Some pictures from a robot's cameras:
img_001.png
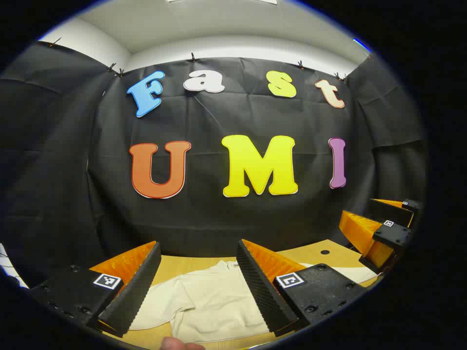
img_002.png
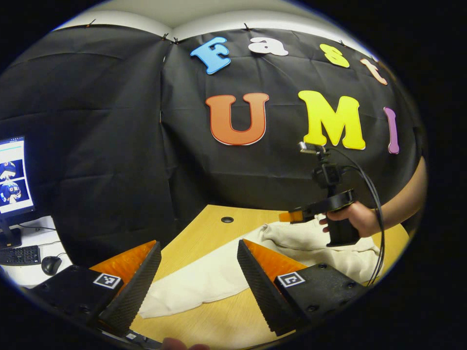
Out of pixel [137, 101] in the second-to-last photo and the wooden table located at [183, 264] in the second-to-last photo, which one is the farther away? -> pixel [137, 101] in the second-to-last photo
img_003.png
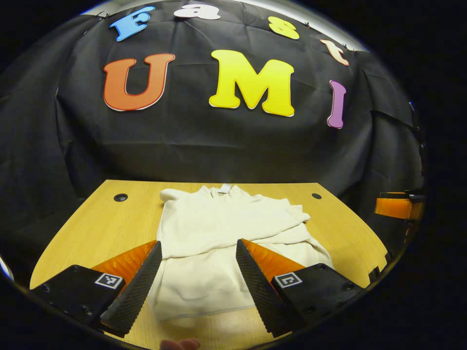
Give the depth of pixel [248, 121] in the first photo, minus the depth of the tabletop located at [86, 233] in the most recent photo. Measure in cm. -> 48.0 centimetres
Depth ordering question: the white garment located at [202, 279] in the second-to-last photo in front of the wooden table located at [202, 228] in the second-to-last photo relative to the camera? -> yes
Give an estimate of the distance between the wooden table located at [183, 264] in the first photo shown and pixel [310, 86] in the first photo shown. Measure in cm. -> 136.5 centimetres
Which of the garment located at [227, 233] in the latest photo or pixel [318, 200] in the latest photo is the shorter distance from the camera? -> the garment located at [227, 233] in the latest photo
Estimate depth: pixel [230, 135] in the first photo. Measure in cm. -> 68.7 centimetres
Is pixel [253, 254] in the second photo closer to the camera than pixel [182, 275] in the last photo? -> yes
